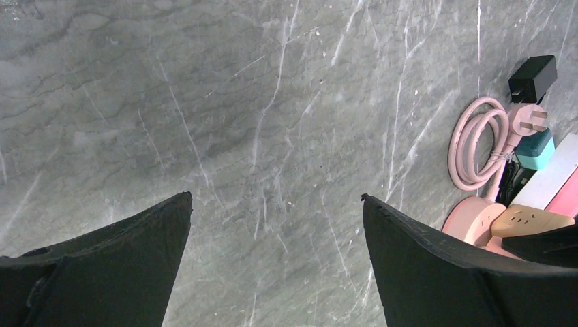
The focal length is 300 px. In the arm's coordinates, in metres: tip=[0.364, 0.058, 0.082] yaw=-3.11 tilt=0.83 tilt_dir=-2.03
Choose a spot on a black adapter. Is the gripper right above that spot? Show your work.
Black adapter: pixel (532, 78)
Spot straight below the gripper: (234, 173)
Error right in the image ~ 0.342 m
Error up in the image ~ 0.085 m
Image right, in the arm's axes = (cos(yaw), sin(yaw)) = (cos(-3.11), sin(-3.11)) = (-1.000, -0.032)
Image up, in the arm's axes = (-sin(yaw), cos(yaw)) = (0.032, -1.000)
Move = error right * image right + error up * image up = 0.342 * (-1.000, -0.032) + 0.085 * (0.032, -1.000) = (-0.339, -0.096) m
Target = tip + move = (0.364, 0.058) + (-0.339, -0.096) = (0.025, -0.038) m
Distance to move = sqrt((-0.339)**2 + (-0.096)**2) = 0.352 m
Lined up (within 0.02 m)? 0.352 >= 0.02, so no
